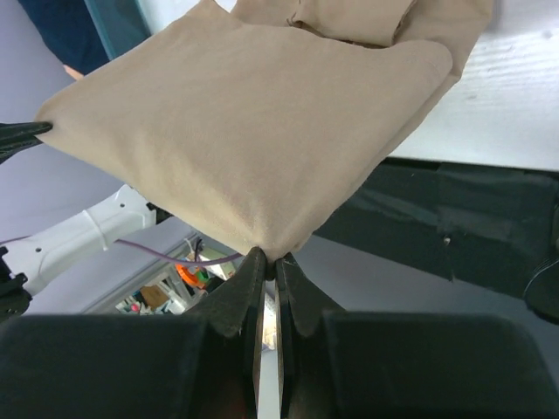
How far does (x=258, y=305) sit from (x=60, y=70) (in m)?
0.822

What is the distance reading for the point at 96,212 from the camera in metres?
0.503

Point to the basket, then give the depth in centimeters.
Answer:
(120, 26), 50.8 centimeters

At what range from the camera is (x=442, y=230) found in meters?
0.342

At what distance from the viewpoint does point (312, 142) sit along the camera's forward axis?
0.179m

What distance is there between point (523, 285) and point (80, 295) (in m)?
0.818

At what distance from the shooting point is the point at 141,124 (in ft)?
0.688

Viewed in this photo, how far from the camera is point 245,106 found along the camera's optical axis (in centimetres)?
20.6

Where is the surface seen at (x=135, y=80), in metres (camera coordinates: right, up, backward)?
(-0.102, 0.092, -0.246)

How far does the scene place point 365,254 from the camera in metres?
0.456

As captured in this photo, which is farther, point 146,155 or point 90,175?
point 90,175

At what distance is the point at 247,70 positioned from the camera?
0.234 m

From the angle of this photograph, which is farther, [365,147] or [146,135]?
[146,135]

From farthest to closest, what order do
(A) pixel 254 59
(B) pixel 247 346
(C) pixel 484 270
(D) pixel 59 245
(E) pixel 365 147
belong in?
(D) pixel 59 245 > (C) pixel 484 270 > (A) pixel 254 59 > (E) pixel 365 147 > (B) pixel 247 346

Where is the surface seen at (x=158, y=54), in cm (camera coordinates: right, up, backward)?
(-9.2, 11.9, -26.3)

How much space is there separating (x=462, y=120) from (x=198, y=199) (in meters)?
0.218

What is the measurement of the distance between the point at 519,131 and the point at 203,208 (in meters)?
0.229

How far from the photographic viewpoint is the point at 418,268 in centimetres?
39.8
